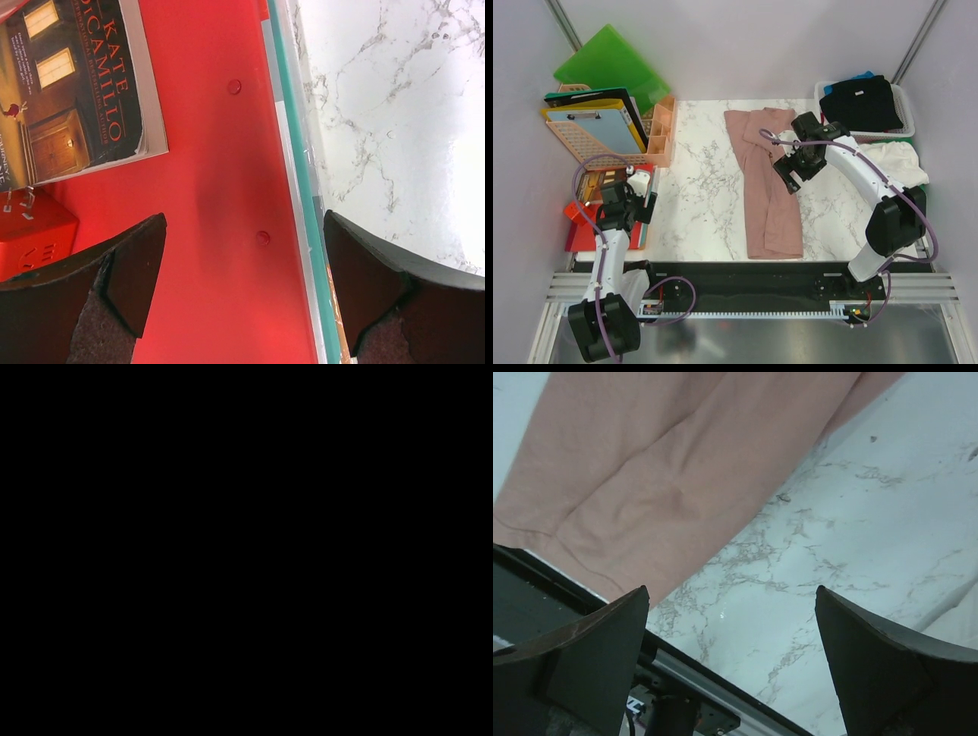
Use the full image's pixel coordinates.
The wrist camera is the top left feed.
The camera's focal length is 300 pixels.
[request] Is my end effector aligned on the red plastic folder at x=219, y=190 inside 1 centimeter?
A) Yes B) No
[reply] B) No
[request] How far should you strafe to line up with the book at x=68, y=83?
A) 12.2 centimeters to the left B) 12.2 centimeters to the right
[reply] A) 12.2 centimeters to the left
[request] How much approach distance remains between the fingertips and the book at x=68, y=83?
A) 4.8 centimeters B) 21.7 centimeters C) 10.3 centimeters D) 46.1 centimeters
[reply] C) 10.3 centimeters
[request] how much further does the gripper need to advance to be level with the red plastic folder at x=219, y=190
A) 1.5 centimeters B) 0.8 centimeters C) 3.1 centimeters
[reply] C) 3.1 centimeters
